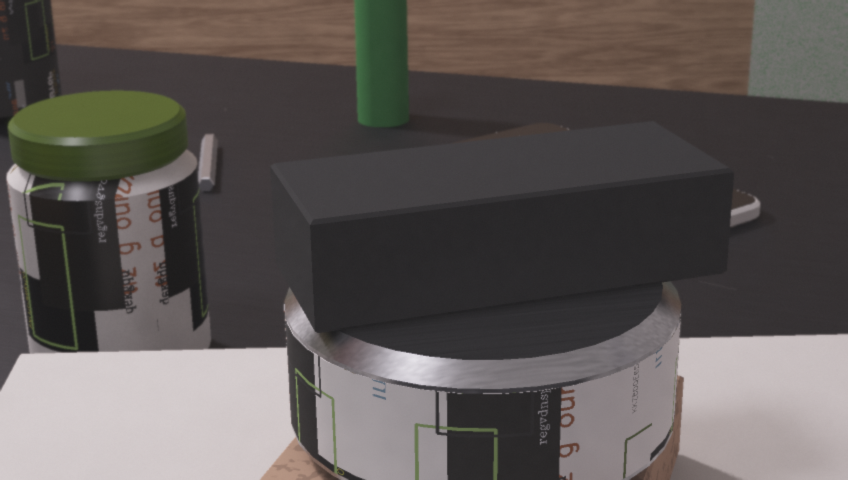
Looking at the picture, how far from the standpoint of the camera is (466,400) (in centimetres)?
26.0

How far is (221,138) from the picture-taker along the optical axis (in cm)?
75.3

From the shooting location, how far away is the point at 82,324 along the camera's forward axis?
46.6 cm

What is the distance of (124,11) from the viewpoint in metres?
3.070

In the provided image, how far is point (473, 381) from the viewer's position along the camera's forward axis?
0.852 feet

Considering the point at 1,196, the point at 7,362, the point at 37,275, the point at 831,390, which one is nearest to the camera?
the point at 831,390

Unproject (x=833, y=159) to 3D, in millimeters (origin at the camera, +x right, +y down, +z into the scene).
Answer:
(210, -41, 708)

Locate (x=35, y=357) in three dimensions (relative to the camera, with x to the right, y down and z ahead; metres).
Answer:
(-0.110, 0.033, 0.391)

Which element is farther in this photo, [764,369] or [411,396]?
[764,369]

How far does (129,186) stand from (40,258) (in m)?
0.040

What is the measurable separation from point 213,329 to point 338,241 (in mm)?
274

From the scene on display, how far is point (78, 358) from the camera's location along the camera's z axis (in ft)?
1.279

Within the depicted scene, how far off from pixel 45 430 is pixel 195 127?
436 millimetres

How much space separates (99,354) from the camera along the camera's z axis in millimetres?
392

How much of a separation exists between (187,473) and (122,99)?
193 millimetres

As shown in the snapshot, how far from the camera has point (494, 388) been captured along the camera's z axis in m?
0.259

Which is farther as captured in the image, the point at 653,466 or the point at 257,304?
the point at 257,304
